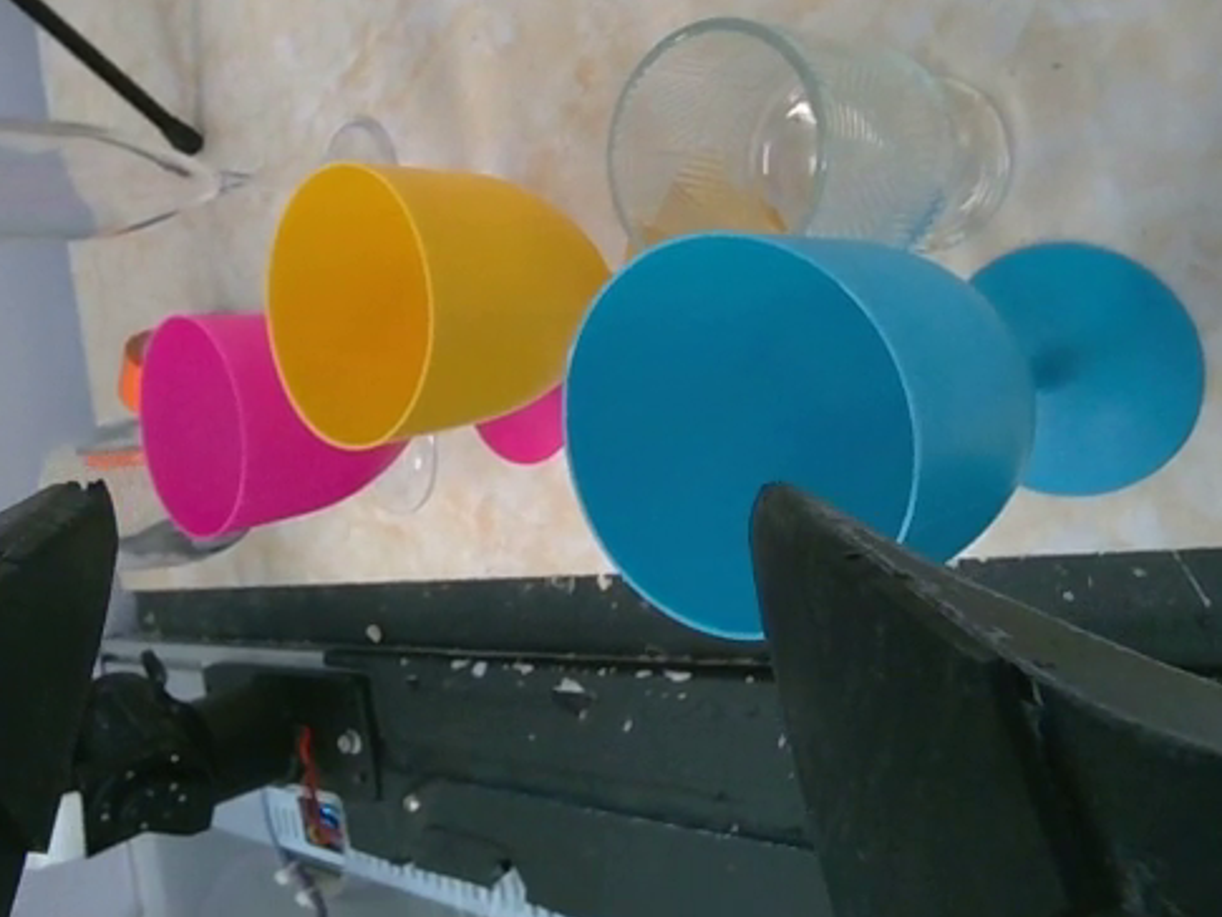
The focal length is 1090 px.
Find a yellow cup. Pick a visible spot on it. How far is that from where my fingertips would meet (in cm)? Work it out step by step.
Where the fingertips would meet: at (422, 493), depth ≈ 14.9 cm
Yellow cup: at (432, 283), depth ≈ 28.1 cm
Forward = object depth - fingertip depth = 28.1 - 14.9 = 13.2 cm
Right of the fingertips ≈ -0.1 cm
Down from the fingertips ≈ -3.6 cm
Straight-line distance = √(forward² + right² + down²) = √(13.2² + (-0.1)² + (-3.6)²) = 13.7 cm
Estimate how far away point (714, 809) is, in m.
0.429
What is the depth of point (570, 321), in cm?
32.5
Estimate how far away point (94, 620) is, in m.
0.138
